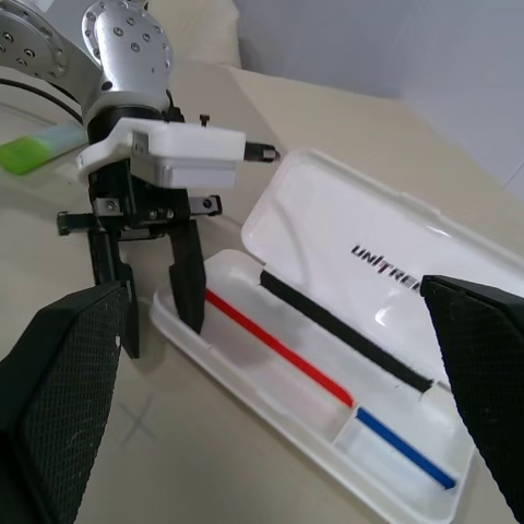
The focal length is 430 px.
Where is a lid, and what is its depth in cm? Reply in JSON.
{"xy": [352, 242], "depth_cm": 30.3}
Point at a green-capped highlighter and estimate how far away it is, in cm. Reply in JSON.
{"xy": [22, 155], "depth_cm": 33.4}
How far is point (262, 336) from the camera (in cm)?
27.8
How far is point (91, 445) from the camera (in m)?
0.076
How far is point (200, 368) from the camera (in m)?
0.240
